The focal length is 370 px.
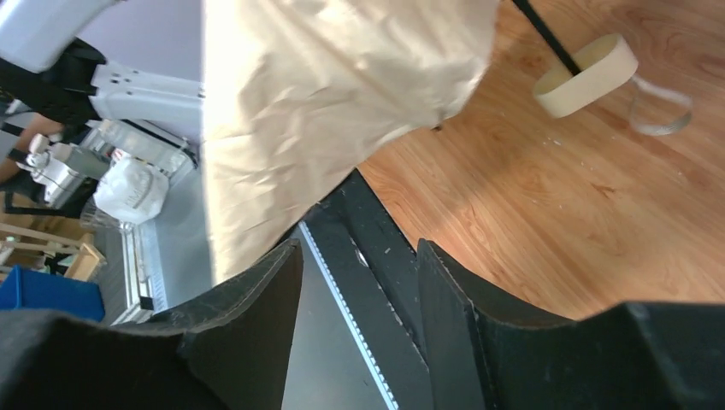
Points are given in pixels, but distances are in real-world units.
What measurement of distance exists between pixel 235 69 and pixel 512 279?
357 mm

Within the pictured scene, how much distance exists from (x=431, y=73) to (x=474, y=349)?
0.442 feet

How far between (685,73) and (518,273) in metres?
0.27

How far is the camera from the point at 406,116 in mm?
194

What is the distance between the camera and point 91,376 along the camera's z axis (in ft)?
0.13

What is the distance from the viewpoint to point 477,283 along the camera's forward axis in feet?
0.31

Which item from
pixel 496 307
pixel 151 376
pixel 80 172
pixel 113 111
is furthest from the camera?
pixel 80 172

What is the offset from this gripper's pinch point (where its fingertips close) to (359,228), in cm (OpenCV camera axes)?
(0.7, 1.9, 38.3)

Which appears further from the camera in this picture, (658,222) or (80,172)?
(80,172)

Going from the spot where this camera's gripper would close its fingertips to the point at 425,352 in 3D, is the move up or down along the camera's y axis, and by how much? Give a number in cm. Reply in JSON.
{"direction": "down", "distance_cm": 15.4}

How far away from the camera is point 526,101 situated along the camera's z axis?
1.514 feet

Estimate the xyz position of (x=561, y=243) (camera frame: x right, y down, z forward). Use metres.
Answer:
(0.215, 0.043, 0.387)

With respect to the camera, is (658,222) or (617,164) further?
(617,164)

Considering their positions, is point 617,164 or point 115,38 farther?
point 115,38

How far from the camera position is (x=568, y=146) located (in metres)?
0.42

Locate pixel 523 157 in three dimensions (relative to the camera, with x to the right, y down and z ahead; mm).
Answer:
(198, -55, 440)

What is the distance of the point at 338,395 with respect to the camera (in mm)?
461

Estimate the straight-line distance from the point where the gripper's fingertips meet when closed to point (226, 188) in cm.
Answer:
7.7

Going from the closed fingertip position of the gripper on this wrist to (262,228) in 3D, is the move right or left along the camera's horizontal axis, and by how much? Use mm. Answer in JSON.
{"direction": "left", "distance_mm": 47}

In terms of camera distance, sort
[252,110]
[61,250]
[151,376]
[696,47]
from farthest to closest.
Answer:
[61,250] > [696,47] > [252,110] > [151,376]

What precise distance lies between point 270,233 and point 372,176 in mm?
360

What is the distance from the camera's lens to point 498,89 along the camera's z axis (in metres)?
0.49

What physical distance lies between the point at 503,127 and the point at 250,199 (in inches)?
14.87

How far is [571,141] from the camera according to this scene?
41.6 centimetres

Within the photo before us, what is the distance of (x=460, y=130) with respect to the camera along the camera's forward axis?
49.9 centimetres

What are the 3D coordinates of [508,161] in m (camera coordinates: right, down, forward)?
(0.183, -0.051, 0.449)

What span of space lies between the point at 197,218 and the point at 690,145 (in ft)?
2.59
